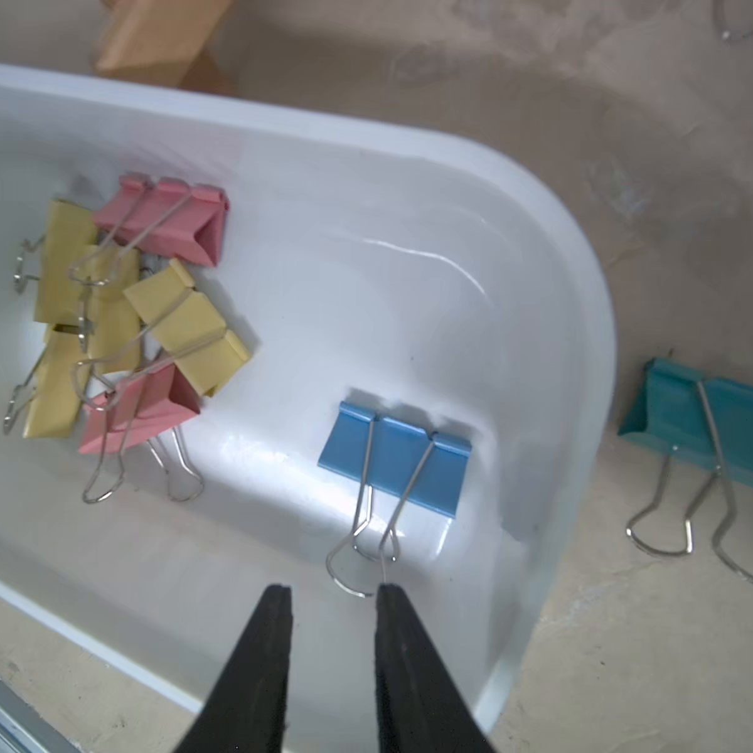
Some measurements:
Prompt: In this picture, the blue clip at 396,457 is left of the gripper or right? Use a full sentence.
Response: The side of the gripper that the blue clip at 396,457 is on is the right.

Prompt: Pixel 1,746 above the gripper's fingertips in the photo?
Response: No.

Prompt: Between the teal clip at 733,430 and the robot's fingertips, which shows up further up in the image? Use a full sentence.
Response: In the image, the teal clip at 733,430 appears further up.

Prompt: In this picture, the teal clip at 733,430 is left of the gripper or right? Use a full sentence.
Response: The side of the gripper that the teal clip at 733,430 is on is the right.

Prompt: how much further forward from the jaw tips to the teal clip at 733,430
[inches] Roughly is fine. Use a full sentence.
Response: Looking down the gripper's axis, the fingertips are behind the teal clip at 733,430 by 2in.

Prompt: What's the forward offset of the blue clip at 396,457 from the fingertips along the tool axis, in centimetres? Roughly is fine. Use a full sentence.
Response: In the gripper's forward direction, the gap from the tips to the blue clip at 396,457 measures 7cm.

